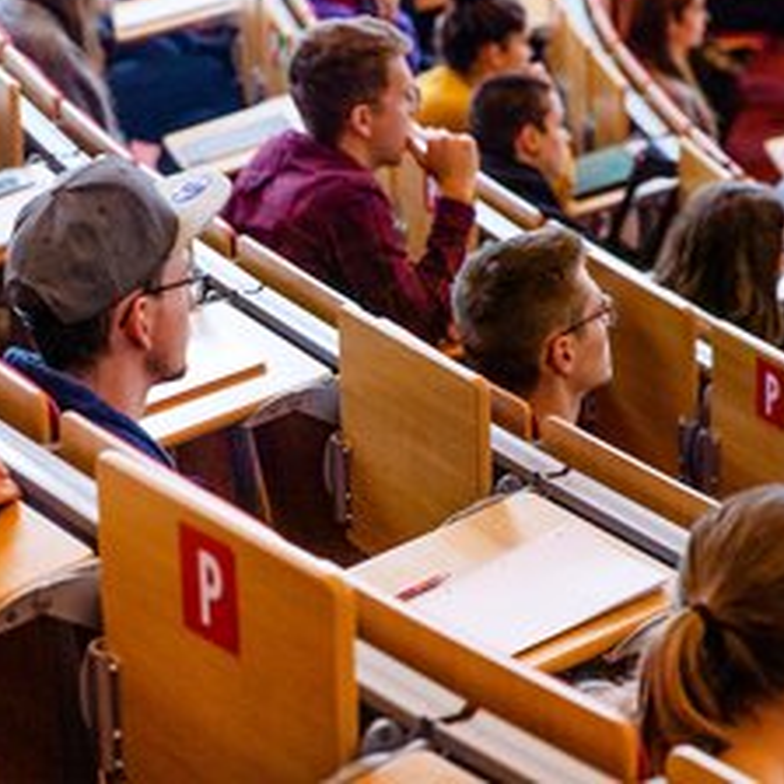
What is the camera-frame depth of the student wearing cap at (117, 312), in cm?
286.7
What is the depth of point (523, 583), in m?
2.691
